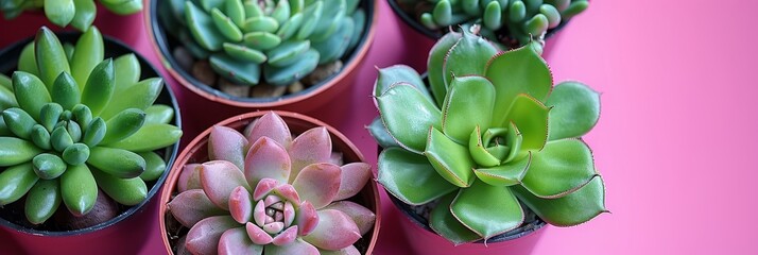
How far away from the viewer does the succulent center rosette at (486, 140) sit? Answer: 566mm.
I need the width of the succulent center rosette at (486, 140). Answer: 100mm.
how wide would u say the succulent leaf at (411, 176) is Answer: 20mm.
